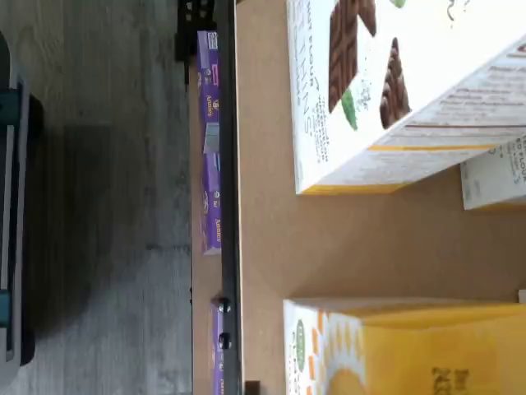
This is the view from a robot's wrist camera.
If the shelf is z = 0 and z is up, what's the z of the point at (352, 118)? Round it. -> 9 centimetres.
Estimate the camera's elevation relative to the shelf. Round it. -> 25 centimetres.
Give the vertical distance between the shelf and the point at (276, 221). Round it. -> 0 centimetres.
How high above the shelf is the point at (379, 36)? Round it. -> 12 centimetres.
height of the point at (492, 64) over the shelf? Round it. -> 16 centimetres.
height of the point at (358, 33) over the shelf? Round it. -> 10 centimetres.
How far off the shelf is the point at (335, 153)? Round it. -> 7 centimetres.
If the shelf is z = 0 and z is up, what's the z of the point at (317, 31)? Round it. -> 6 centimetres.
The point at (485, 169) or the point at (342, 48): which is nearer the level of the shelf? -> The point at (485, 169).
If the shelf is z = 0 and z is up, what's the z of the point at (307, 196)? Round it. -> 0 centimetres.
